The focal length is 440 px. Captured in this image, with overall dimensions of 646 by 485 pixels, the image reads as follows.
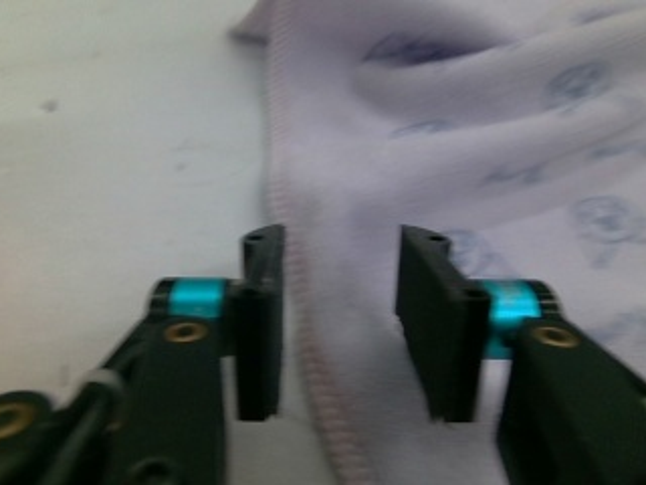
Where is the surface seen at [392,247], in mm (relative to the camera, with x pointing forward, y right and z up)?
(119, 18, -1)

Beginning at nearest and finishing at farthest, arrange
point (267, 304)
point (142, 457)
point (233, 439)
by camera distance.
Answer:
point (142, 457) → point (267, 304) → point (233, 439)

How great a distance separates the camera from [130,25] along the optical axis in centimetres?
18.6

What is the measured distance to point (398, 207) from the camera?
128mm

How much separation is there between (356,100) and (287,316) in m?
0.091

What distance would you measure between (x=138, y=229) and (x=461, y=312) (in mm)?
97

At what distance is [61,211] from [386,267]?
0.099m

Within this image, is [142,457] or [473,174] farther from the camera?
[473,174]

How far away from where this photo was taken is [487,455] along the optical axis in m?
0.100

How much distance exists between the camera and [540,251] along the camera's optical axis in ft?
0.452

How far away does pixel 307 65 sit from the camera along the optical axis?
0.554ft

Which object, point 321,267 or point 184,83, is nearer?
point 321,267

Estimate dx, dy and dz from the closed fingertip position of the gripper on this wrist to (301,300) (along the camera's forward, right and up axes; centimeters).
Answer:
(0.6, -0.9, -0.8)

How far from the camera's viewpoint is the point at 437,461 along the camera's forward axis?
0.332 feet

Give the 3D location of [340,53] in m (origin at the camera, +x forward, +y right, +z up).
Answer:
(0.171, 0.006, 0.074)

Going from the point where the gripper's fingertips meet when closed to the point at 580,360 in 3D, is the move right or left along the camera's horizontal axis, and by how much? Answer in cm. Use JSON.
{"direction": "right", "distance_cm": 3.4}

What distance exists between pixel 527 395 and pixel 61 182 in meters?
0.139

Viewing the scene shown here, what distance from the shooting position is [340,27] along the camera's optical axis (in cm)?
17.0

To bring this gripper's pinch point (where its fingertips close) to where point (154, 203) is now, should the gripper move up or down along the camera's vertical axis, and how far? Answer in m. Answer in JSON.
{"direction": "up", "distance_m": 0.020}

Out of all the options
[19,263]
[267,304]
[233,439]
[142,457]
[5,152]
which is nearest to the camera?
[142,457]

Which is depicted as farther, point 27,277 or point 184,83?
point 184,83

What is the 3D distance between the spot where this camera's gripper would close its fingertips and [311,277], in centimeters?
1.2

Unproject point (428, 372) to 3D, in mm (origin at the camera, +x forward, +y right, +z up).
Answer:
(83, 20, -24)

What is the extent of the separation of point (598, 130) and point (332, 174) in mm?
107

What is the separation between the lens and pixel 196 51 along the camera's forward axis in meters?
0.179

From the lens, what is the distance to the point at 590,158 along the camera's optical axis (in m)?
0.163
